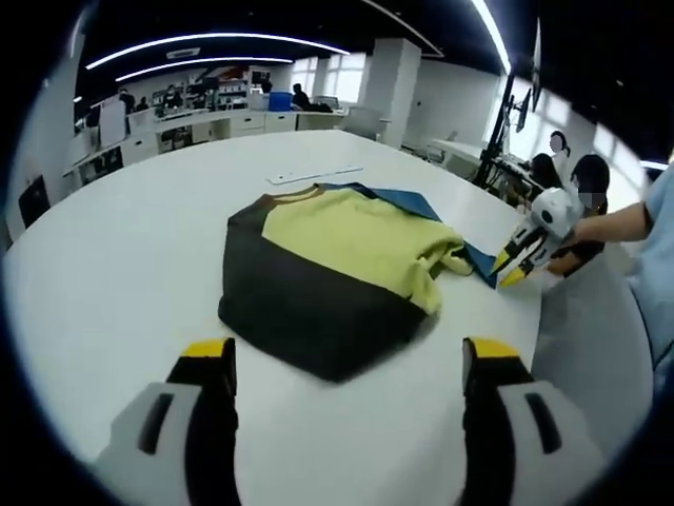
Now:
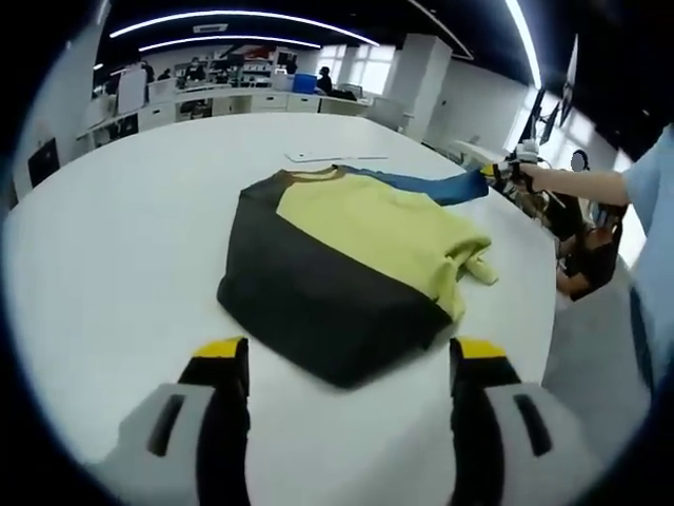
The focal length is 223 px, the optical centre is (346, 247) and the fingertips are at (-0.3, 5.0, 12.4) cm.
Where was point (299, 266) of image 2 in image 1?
[287, 281]
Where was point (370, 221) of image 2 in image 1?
[347, 234]
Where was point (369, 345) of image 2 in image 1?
[352, 342]
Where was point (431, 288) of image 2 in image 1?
[403, 287]
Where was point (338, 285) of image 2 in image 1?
[321, 293]
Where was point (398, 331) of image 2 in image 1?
[377, 328]
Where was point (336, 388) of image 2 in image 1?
[327, 382]
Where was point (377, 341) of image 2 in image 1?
[359, 338]
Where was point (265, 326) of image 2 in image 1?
[263, 335]
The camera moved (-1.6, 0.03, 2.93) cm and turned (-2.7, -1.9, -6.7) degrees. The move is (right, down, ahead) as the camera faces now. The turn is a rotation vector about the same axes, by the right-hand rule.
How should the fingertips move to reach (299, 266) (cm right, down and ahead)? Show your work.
Match in image 1: (287, 281)
Lens distortion: small
Corrected for the turn = (287, 281) rotated by (2.7, 1.9, 6.7) degrees = (292, 264)
Parallax in x = 292 − 299 = -7 px, too small to triangulate
Estimated depth ≈ 21.0 cm
Right of the camera = (x − centre x) × depth / focal length = (299 − 346) × 21.0 / 223 = -4.4 cm
Down from the camera = (y − centre y) × depth / focal length = (266 − 247) × 21.0 / 223 = 1.8 cm
Offset = (right, down, depth) − fingertips = (-4.4, 1.8, 21.0) − (-0.3, 5.0, 12.4) = (-4.1, -3.2, 8.6) cm
Between the fingers? no
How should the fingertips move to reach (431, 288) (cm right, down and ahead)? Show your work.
Match in image 1: (403, 287)
Lens distortion: too large to triangulate
Estimated depth ≈ 18.7 cm
Right of the camera ≈ 7.6 cm
Down from the camera ≈ 3.6 cm
Offset = (right, down, depth) − fingertips = (7.6, 3.6, 18.7) − (-0.3, 5.0, 12.4) = (7.9, -1.4, 6.3) cm
Between the fingers? no
